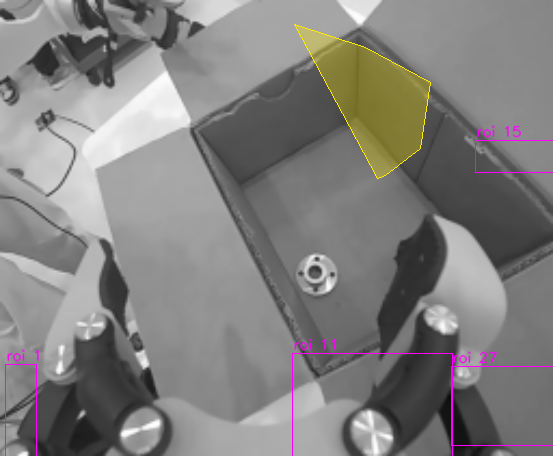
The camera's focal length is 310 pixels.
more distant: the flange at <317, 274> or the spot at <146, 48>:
The spot at <146, 48>
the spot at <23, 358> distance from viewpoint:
113.4 centimeters
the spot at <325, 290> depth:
39.8 centimeters
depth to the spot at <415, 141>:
35.7 centimeters
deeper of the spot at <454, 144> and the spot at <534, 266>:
The spot at <454, 144>
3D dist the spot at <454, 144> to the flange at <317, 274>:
22.5 centimeters
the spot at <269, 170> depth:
48.2 centimeters
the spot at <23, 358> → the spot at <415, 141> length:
153.9 centimeters
